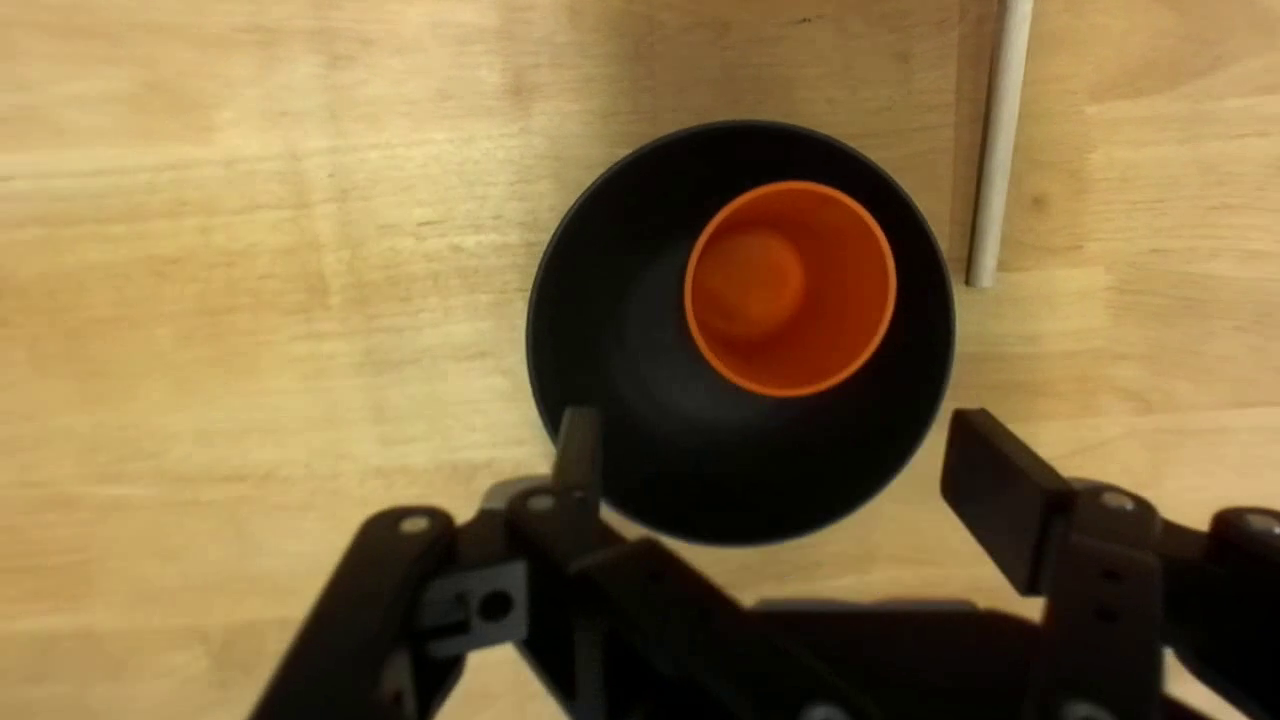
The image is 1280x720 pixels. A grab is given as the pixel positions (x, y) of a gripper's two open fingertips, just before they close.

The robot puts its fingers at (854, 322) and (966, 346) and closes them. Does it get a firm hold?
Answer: Yes

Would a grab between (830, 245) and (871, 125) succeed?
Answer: Yes

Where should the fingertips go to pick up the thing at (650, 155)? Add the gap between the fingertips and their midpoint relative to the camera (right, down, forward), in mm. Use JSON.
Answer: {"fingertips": [[778, 384], [906, 474]], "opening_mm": 74, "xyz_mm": [90, 30, 332]}

